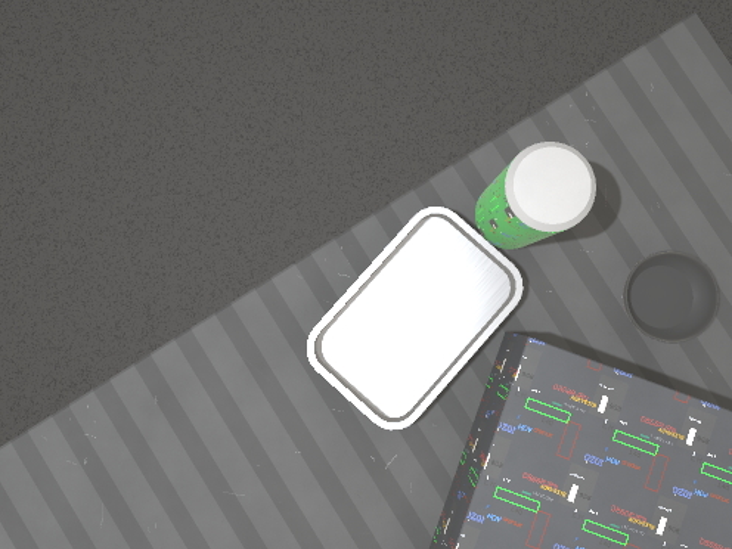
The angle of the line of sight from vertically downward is 3°.
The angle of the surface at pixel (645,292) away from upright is 90°.
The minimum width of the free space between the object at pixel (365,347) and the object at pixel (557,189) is 0.4 centimeters.
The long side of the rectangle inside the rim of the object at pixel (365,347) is 14.3 centimeters.
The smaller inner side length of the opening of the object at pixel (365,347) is 8.9 centimeters.
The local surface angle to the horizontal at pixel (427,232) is 0°.
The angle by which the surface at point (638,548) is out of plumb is 90°.
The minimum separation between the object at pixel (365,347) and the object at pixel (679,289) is 7.7 centimeters.
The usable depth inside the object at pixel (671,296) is 1.8 centimeters.
